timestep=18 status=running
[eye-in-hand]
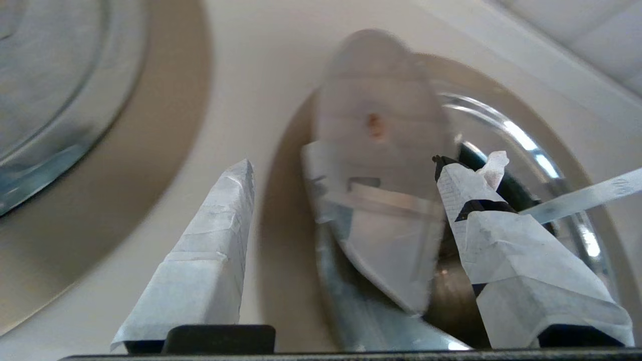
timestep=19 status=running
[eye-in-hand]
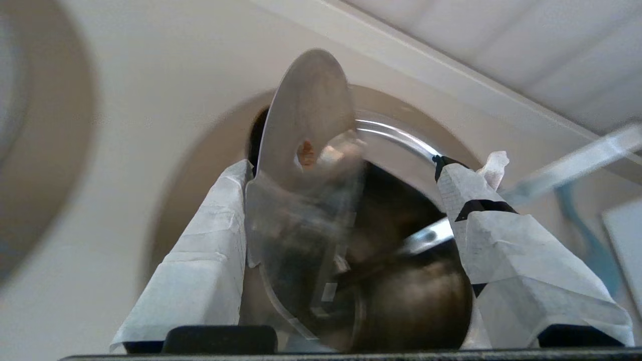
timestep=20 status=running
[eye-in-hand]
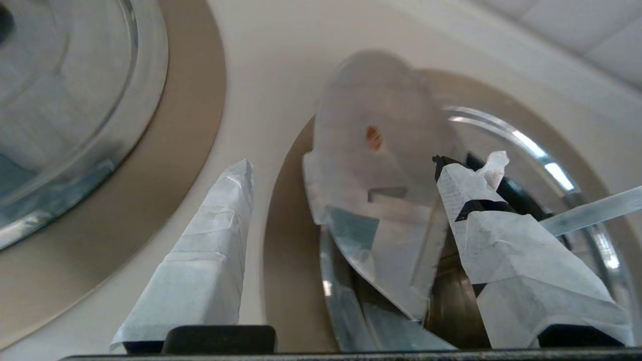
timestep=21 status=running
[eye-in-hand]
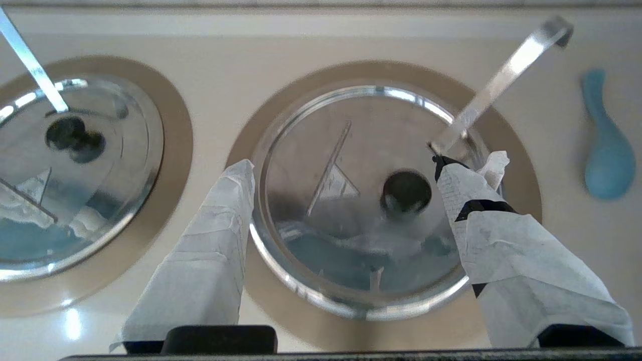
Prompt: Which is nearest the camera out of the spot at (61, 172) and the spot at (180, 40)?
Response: the spot at (61, 172)

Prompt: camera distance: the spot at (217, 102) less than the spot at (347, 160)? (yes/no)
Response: no

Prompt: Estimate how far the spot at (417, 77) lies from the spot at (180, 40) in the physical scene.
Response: 12.4 inches

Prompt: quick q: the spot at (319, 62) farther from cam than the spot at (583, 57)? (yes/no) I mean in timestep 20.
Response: no

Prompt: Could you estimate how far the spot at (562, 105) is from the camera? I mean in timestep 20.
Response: 12.3 inches

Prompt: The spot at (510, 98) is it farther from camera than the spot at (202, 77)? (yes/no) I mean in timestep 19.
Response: yes

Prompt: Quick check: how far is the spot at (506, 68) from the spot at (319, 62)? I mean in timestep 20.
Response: 7.5 inches

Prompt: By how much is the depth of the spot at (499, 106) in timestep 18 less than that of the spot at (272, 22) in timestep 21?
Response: 5.5 inches

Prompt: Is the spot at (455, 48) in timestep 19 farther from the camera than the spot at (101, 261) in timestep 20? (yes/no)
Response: yes

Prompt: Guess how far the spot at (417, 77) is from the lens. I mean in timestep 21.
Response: 14.4 inches

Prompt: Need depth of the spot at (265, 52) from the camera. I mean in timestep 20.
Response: 8.7 inches

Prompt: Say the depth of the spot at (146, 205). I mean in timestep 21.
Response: 13.5 inches

